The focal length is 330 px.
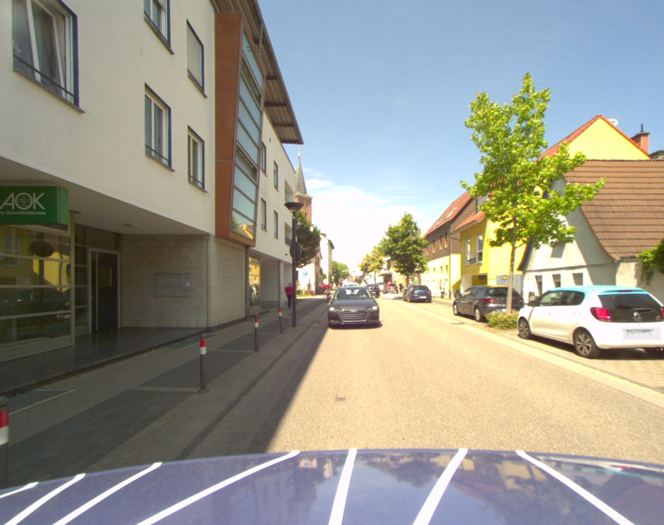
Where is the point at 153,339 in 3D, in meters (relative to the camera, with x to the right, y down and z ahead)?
(-5.31, 2.32, 9.99)

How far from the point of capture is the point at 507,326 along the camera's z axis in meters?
10.1

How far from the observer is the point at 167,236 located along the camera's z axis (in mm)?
9886

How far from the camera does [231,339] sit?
9.75 m

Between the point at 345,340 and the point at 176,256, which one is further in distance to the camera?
the point at 176,256

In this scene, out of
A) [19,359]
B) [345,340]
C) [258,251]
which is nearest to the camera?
[19,359]

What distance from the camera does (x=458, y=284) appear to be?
28056 mm

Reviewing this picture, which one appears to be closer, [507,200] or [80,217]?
[80,217]

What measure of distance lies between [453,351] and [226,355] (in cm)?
536

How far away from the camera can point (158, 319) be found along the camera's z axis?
10046 mm

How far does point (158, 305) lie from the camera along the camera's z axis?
1042 centimetres

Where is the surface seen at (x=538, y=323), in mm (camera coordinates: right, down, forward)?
(5177, 1516, 7735)

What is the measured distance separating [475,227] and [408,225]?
257 inches

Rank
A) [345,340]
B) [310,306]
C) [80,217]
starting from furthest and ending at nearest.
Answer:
1. [310,306]
2. [345,340]
3. [80,217]

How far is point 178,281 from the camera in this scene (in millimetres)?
10075

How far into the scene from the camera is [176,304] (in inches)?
395

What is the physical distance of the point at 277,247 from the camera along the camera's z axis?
18.8 m

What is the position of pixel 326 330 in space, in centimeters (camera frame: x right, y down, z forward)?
(-15, 243, 1137)

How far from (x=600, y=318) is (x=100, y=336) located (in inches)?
476

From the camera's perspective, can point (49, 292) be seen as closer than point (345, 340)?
Yes

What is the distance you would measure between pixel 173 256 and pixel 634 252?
15.1 meters

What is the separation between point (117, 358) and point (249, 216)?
753 centimetres

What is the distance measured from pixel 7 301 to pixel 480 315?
12.9 m
